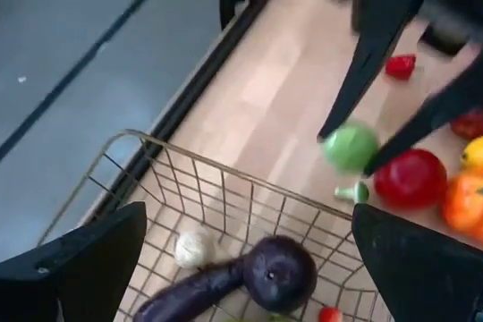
- the eggplant at [181, 302] left or right of hand: left
- tool tip to the eggplant at [181, 302] along axis: 122 millimetres
- the eggplant at [181, 302] vertical alignment error from the gripper axis, hand camera: down 168 millimetres
